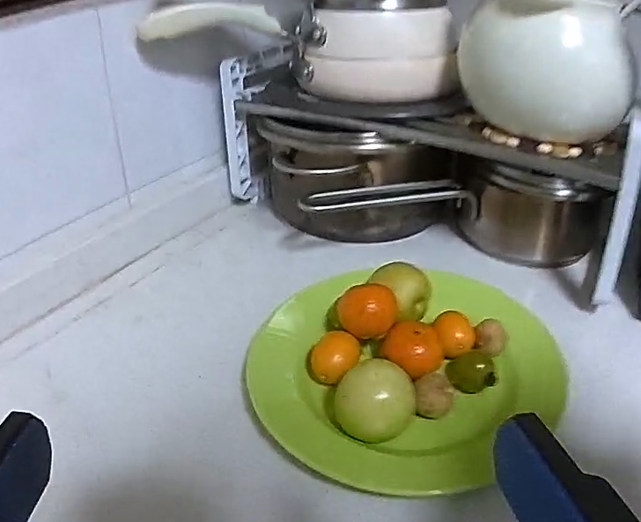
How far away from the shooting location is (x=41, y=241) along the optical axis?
433mm

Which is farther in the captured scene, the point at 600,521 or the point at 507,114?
the point at 507,114

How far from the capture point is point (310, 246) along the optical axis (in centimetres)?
53.9

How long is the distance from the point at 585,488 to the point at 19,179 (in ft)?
1.471

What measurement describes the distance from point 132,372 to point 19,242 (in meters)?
0.158

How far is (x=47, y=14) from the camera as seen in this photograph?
0.379 m

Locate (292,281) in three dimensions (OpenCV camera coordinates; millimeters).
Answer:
(-25, 19, 487)

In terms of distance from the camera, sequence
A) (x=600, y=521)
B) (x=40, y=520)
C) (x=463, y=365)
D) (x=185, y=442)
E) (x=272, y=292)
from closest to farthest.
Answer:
(x=600, y=521)
(x=40, y=520)
(x=185, y=442)
(x=463, y=365)
(x=272, y=292)

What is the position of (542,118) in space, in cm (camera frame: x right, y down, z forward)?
(17.3, -10.8, 38.4)

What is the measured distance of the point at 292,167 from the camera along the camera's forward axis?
0.503m

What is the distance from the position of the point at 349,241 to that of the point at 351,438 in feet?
0.830

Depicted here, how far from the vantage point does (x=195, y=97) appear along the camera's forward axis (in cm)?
54.2

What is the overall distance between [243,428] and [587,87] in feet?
1.136

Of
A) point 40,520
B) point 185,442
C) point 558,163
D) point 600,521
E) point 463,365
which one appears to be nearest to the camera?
point 600,521

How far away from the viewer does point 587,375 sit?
368 mm

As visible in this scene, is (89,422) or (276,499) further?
(89,422)

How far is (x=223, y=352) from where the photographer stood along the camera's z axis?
40.6 centimetres

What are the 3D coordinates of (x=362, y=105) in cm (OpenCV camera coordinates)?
(4.0, -14.1, 48.0)

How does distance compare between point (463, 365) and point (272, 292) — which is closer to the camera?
point (463, 365)

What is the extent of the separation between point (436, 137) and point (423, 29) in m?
0.109

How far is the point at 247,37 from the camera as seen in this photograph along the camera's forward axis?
0.572 meters

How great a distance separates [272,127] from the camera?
505mm

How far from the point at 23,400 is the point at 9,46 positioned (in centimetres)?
27.8
